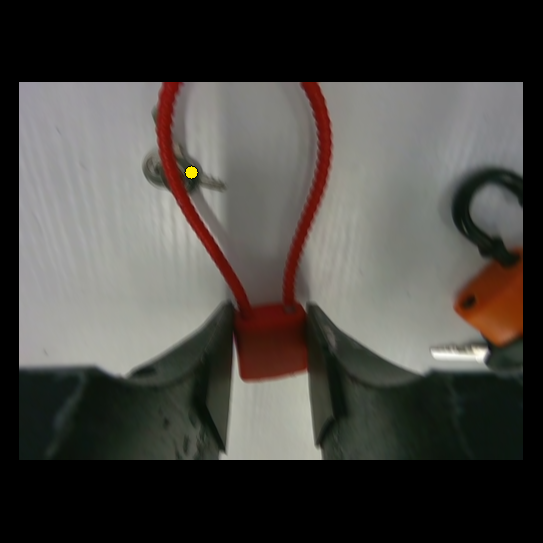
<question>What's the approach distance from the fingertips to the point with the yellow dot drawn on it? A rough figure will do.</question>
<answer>roughly 3 centimetres</answer>
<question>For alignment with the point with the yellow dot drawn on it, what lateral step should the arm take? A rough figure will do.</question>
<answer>3 centimetres left</answer>
